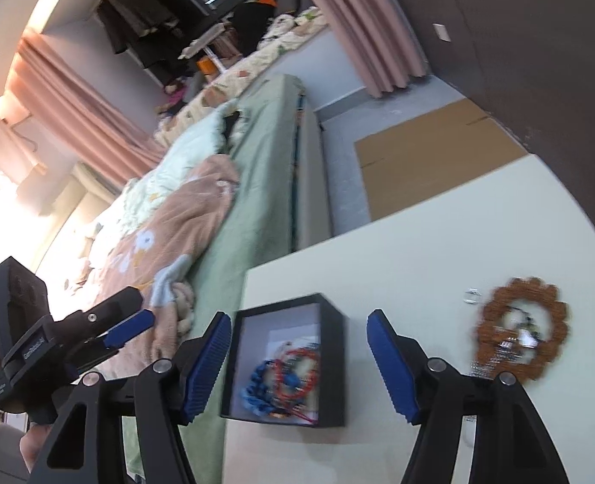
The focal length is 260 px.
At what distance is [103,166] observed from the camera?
5.922ft

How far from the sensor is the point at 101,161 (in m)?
1.755

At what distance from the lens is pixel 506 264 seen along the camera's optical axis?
18.6 cm

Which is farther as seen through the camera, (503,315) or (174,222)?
(174,222)

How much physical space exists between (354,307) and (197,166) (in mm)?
640

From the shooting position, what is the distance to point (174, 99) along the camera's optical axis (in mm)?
2017

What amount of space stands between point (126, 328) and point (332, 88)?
172.7 cm

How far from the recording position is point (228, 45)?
1.783 meters

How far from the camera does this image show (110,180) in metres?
1.940

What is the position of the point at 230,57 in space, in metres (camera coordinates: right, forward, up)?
(-0.602, 1.895, 1.673)

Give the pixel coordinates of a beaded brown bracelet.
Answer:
(557, 319)

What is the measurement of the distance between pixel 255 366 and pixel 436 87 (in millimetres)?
1660

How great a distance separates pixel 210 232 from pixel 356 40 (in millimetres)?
1328

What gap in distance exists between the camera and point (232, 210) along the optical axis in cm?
57.8

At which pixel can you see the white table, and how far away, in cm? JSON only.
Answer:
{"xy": [448, 226], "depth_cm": 24.9}

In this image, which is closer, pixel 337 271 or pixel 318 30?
pixel 337 271

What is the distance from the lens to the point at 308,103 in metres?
1.450

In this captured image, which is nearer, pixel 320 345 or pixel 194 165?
pixel 320 345

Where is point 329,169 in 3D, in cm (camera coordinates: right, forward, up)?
(16.0, 129.4, 36.8)
